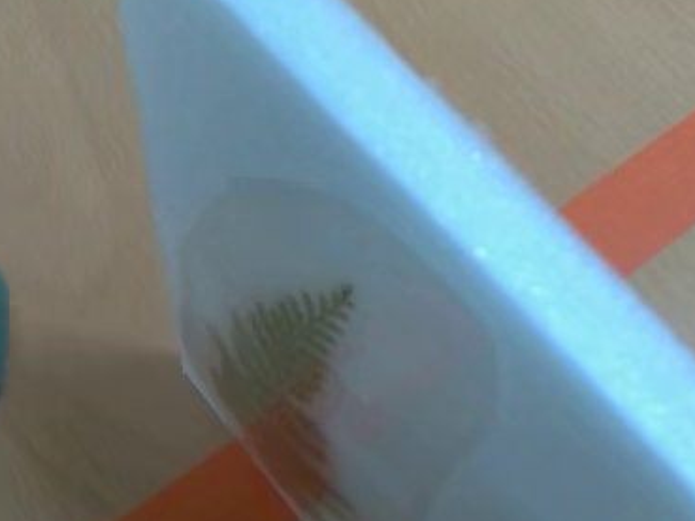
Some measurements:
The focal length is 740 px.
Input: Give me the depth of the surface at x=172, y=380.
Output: It's about 5.9 in away.
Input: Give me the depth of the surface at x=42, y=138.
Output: It's about 6.6 in away.
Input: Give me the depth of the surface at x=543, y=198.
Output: It's about 6.7 in away.
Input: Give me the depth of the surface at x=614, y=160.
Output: It's about 6.9 in away.
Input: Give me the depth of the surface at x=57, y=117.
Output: It's about 6.7 in away.
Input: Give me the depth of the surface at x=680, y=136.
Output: It's about 7.1 in away.
